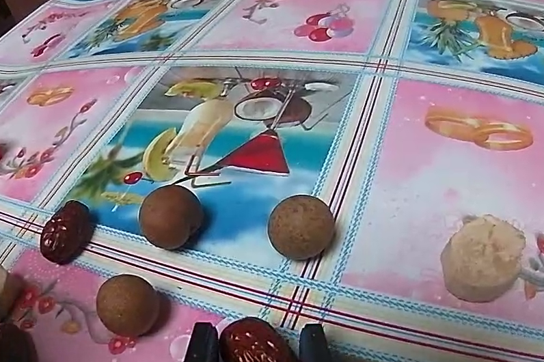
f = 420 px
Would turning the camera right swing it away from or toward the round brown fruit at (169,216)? away from
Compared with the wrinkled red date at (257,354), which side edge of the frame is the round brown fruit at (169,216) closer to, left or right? left
